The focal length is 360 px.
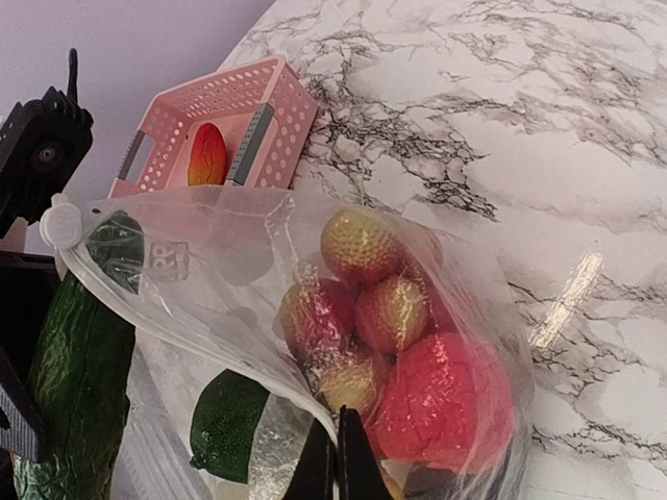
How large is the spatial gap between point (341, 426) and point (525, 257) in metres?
0.20

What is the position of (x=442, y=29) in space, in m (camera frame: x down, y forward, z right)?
(-0.238, 0.330, 0.129)

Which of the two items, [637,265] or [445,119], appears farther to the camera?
[445,119]

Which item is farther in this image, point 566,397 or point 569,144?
point 569,144

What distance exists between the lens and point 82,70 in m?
0.48

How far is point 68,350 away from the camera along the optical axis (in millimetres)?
95

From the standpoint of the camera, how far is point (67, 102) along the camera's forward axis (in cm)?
10.7

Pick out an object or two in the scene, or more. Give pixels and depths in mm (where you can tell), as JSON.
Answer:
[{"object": "zip-top bag", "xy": [208, 271]}, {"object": "green cucumber", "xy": [74, 397], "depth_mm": 92}]

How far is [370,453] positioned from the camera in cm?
7.1

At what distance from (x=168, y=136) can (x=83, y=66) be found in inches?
9.07

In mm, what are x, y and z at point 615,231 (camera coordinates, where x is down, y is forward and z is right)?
(-11, 195, 204)

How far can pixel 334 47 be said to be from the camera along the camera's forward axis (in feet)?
1.36

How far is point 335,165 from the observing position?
0.35 m

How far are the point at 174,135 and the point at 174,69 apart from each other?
186mm

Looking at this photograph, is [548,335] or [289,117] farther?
[289,117]

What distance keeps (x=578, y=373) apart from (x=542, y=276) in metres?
0.07

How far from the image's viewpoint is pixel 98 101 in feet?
1.74

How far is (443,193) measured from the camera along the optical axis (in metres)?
0.28
